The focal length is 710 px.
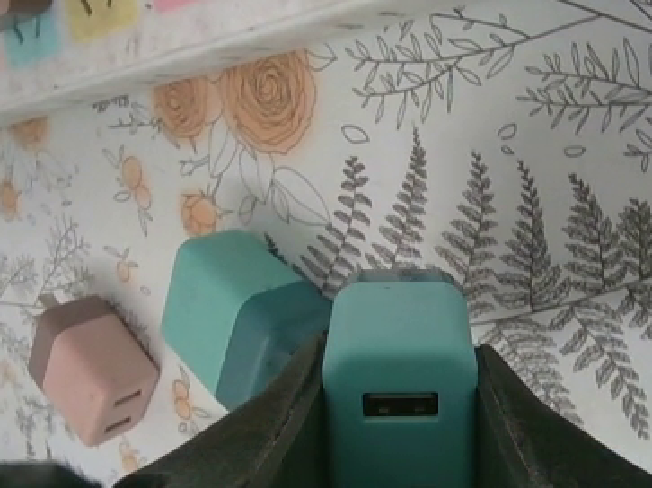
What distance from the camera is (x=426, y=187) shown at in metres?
0.180

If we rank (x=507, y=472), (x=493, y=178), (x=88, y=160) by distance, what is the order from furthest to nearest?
1. (x=88, y=160)
2. (x=493, y=178)
3. (x=507, y=472)

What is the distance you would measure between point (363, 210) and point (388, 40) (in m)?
0.046

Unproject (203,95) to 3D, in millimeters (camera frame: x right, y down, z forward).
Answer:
(-38, -47, 232)

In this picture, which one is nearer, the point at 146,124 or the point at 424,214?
the point at 424,214

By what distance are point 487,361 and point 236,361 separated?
9.7 centimetres

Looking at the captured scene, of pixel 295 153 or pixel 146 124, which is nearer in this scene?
pixel 295 153

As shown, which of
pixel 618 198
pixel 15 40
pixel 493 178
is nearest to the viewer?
pixel 618 198

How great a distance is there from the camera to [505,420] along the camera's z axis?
0.096 meters

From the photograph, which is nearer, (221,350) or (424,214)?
(424,214)

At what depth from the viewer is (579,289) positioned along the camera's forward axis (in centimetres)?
15.6

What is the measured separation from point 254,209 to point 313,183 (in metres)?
0.028

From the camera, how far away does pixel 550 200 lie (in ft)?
0.514

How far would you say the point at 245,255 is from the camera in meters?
0.213

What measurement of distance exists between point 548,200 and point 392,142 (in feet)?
0.150

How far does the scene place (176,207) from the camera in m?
0.255

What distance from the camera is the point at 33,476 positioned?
0.117 ft

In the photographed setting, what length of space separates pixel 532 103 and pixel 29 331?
28.9cm

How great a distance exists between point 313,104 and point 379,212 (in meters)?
0.036

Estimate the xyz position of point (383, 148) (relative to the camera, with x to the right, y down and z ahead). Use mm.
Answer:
(15, -25, 187)

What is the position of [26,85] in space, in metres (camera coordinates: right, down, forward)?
(-0.097, -0.052, 0.245)

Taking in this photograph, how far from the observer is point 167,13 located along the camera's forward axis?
18.7cm

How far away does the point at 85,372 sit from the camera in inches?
10.75
